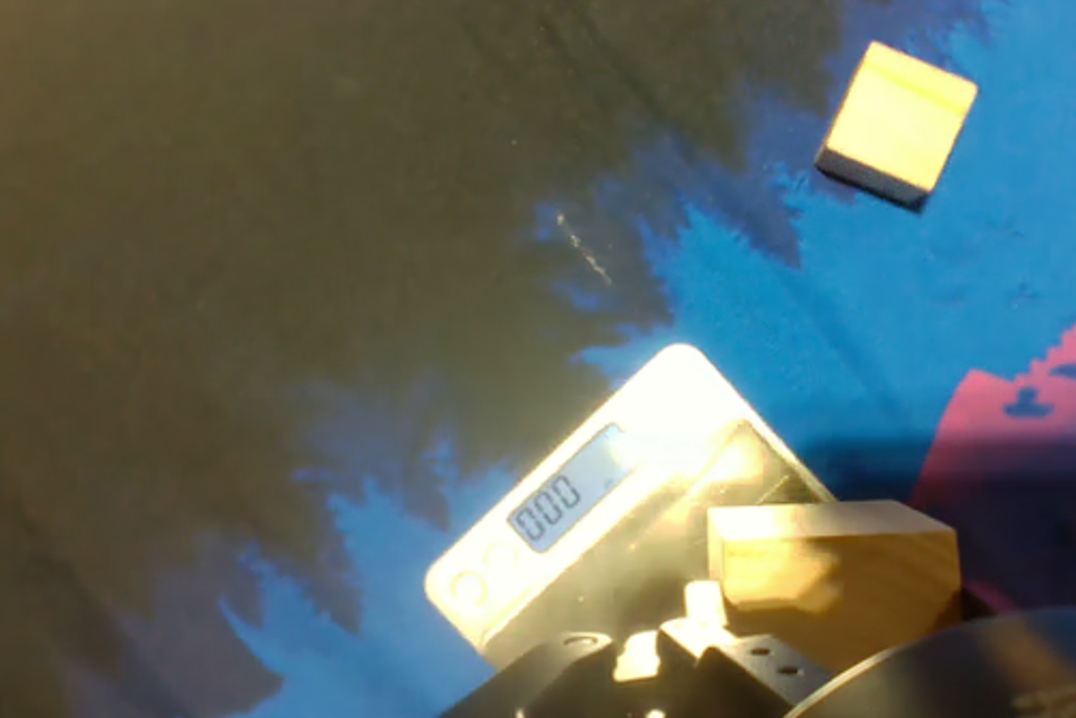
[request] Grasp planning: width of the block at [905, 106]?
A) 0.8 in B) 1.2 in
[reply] B
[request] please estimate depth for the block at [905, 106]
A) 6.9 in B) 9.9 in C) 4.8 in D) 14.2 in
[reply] B
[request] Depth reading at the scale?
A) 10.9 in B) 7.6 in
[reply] A
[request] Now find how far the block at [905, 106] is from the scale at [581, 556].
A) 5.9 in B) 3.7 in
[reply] A
